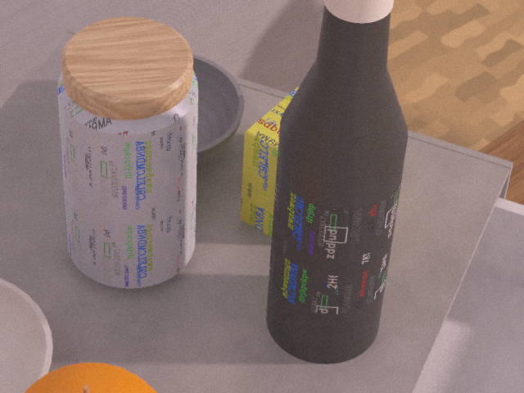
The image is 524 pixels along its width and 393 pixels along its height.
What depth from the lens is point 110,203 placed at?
78.3 centimetres

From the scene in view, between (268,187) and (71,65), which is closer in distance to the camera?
(71,65)

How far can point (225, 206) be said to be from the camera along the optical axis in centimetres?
88.2

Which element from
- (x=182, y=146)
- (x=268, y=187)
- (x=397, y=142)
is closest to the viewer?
(x=397, y=142)

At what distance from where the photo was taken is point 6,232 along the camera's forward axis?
861mm

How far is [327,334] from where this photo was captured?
78.9 centimetres

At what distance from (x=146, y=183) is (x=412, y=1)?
2504mm

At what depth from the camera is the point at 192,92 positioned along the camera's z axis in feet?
2.522

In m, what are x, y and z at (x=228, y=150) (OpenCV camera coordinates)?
(-0.019, -0.027, 0.914)

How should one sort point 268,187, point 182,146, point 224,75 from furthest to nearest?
point 224,75 → point 268,187 → point 182,146

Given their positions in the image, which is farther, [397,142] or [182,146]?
[182,146]

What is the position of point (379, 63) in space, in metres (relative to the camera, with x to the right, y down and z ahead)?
(0.052, -0.058, 0.686)

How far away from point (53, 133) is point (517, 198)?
27.20 inches

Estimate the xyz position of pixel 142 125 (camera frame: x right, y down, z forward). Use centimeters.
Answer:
(-5.8, -3.4, 74.9)

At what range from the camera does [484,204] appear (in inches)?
35.14

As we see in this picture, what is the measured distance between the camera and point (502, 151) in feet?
5.074

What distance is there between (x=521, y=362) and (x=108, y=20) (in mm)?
326

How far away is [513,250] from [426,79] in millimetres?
2134

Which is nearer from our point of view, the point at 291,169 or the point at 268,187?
the point at 291,169

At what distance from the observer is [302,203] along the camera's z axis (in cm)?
73.0

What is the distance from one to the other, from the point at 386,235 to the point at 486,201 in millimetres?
156

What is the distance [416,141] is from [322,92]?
0.241 m

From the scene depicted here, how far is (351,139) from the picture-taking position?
27.57 inches
